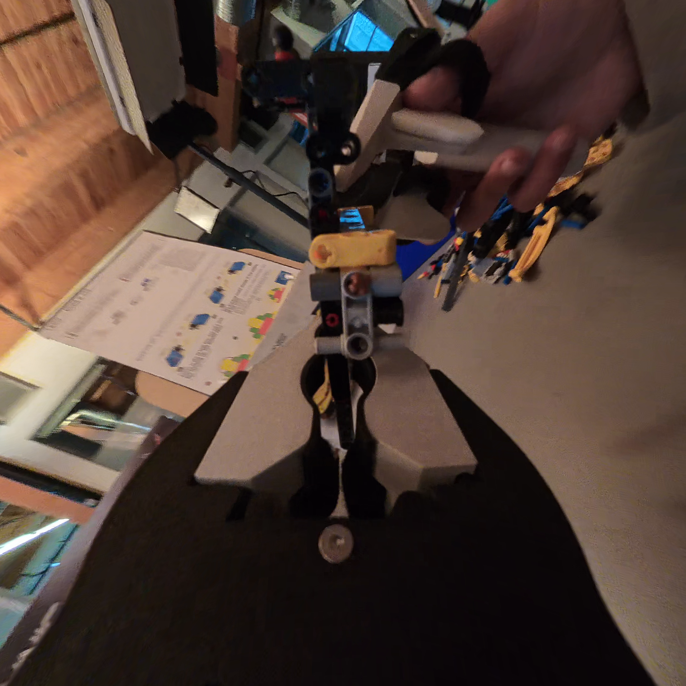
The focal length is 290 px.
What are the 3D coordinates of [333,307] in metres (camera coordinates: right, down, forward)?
(-0.003, -0.012, 0.097)

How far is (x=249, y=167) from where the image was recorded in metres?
4.831

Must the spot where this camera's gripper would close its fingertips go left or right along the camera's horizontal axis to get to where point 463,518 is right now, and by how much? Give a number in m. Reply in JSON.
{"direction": "right", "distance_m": 0.024}

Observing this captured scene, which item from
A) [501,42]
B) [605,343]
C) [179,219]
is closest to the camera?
[501,42]

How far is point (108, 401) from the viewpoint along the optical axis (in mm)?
3684

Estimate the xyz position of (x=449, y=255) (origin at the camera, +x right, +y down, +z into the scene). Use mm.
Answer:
(154, -125, 415)

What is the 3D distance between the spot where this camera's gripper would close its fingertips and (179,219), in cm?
479.2

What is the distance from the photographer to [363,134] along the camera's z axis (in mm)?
129

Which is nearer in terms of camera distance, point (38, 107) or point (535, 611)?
point (535, 611)

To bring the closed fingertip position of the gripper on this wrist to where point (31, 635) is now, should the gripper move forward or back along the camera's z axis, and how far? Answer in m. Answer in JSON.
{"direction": "forward", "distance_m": 0.133}

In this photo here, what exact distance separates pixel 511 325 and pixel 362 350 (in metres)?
0.225

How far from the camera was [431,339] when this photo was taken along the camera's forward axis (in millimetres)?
374

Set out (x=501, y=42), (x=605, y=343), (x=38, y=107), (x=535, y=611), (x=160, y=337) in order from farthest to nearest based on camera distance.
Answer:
(x=38, y=107)
(x=160, y=337)
(x=605, y=343)
(x=501, y=42)
(x=535, y=611)

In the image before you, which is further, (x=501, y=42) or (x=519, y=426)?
(x=519, y=426)

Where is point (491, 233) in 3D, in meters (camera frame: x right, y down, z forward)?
(0.163, -0.121, 0.316)

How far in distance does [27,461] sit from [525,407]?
169.50 inches

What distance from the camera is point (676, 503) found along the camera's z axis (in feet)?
0.398

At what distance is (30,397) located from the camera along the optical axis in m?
2.955

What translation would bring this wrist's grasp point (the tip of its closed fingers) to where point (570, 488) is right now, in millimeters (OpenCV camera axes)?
(125, 94, 5)

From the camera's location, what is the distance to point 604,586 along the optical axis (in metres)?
0.128

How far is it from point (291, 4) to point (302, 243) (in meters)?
3.204

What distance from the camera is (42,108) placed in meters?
2.463

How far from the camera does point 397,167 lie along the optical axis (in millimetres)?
194

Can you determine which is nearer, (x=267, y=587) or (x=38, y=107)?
(x=267, y=587)

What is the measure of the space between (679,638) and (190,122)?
1031 mm

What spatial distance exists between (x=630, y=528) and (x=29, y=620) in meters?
0.512

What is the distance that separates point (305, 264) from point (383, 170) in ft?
1.076
